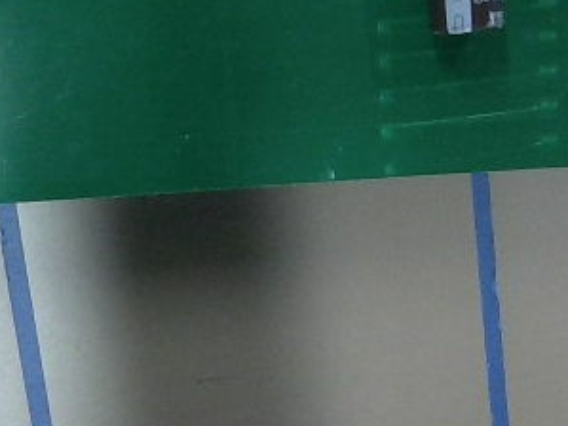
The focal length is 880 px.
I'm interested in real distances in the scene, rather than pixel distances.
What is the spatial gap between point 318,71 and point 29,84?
0.118 m

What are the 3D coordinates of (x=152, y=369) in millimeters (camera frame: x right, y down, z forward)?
(-67, 80, 460)

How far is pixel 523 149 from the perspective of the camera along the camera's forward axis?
39.0 cm

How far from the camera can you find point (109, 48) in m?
0.348

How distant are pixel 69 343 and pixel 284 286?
113mm

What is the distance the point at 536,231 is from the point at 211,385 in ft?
0.629

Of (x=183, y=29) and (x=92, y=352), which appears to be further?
(x=92, y=352)

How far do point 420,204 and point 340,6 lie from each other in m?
0.139

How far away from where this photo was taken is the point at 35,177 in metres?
0.352

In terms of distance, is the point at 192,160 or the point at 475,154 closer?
the point at 192,160

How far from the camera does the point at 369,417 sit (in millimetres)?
487

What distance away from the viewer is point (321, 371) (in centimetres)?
47.6

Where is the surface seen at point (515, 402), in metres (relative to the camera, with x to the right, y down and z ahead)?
(0.127, 0.103, 0.500)

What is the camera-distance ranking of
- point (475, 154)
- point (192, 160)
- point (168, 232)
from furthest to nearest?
point (168, 232), point (475, 154), point (192, 160)

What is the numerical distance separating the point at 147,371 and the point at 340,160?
163mm

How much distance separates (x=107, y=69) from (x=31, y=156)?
0.046 m

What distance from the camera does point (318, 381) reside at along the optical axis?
477 millimetres

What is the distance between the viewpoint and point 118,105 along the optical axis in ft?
1.158

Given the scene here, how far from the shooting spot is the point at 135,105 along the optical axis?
354 millimetres

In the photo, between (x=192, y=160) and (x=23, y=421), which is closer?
(x=192, y=160)

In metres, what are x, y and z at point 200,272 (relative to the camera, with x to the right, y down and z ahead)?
(-0.043, 0.030, 0.453)

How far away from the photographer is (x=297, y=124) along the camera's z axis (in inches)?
14.54

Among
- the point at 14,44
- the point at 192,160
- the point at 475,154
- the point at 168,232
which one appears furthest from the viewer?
the point at 168,232
